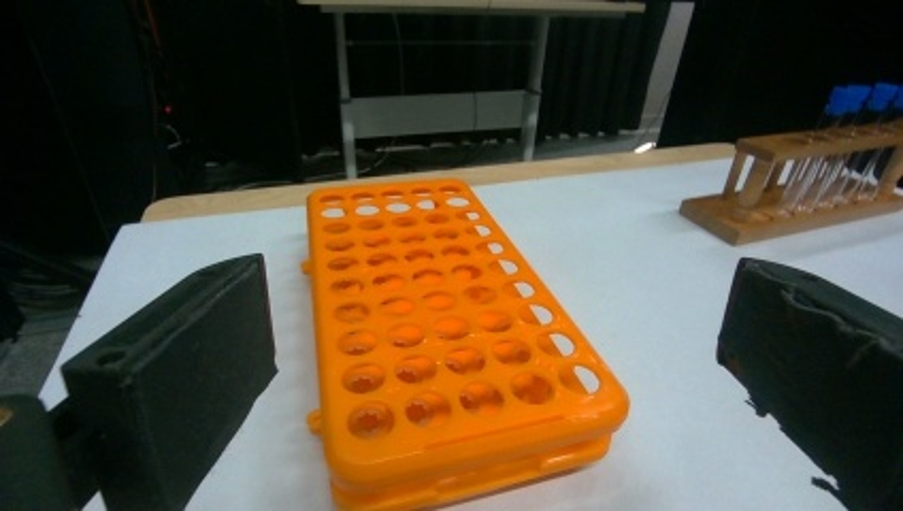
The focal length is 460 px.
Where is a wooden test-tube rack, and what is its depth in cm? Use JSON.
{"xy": [742, 216], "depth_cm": 40.7}
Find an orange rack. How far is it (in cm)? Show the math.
Position in the image: (475, 397)
Edge pixels: (318, 347), (584, 340)
Span in the image = sqrt((584 - 318)^2 + (347 - 340)^2) = 266 px
Physical span: about 12.5 cm
Distance from the camera = focal length * physical span / span in the image = 460 * 12.5 / 266 = 21.6 cm
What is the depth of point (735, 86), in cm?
129.7
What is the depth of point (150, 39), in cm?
164.7
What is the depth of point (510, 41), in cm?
209.0
